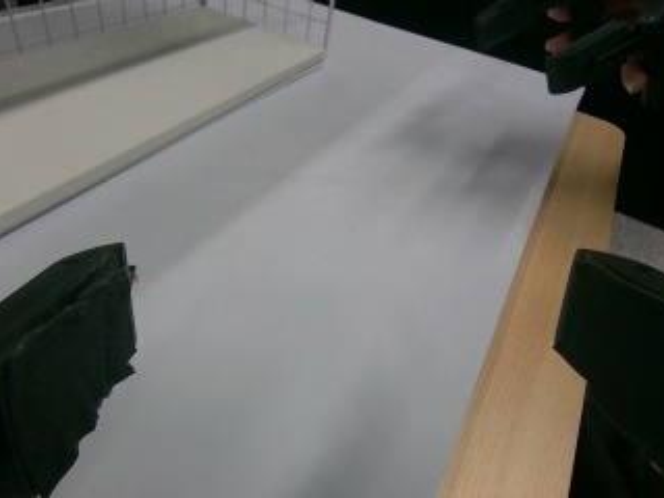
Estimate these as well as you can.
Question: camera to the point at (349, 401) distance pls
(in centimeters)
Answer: 18.6cm

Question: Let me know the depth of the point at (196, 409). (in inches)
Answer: 6.7in

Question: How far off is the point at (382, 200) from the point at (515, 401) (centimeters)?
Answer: 13.9cm

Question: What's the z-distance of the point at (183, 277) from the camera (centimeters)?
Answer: 21.7cm

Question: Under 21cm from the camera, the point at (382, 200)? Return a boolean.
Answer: False

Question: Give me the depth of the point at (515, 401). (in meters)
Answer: 0.223m

